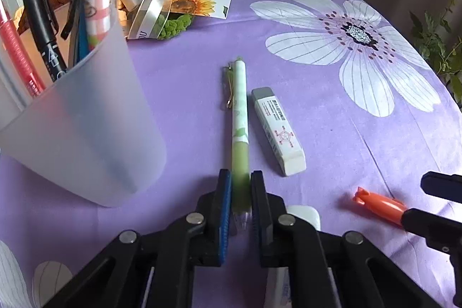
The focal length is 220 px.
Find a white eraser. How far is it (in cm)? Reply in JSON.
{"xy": [278, 134], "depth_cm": 13.6}
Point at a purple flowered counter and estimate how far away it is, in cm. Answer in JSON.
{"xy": [313, 110], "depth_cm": 16.2}
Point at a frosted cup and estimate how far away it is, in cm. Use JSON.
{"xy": [75, 134], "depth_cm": 5.6}
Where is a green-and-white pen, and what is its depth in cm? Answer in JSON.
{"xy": [240, 117], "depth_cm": 14.5}
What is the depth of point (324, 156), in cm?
14.1
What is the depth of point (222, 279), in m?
0.095
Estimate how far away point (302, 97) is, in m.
0.169
